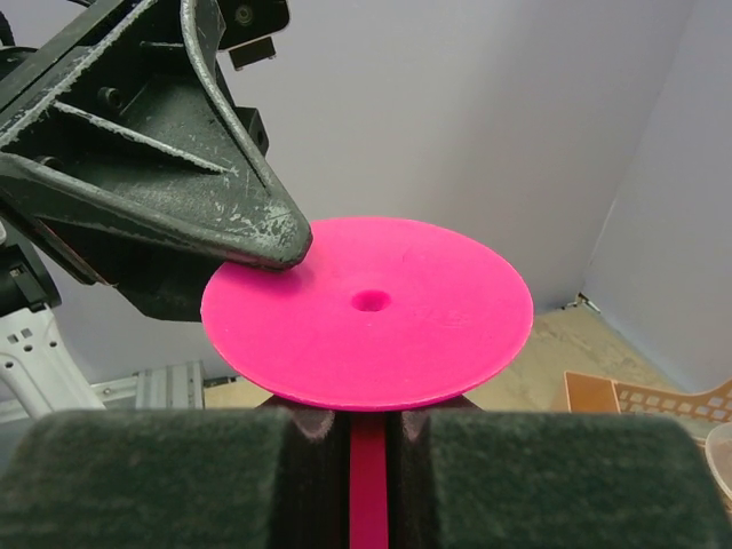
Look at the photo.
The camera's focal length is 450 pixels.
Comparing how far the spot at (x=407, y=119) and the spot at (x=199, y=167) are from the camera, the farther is the spot at (x=407, y=119).
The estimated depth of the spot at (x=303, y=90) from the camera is fifty-three centimetres.
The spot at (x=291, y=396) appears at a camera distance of eight centimetres.
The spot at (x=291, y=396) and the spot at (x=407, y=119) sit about fifty-seven centimetres from each other.
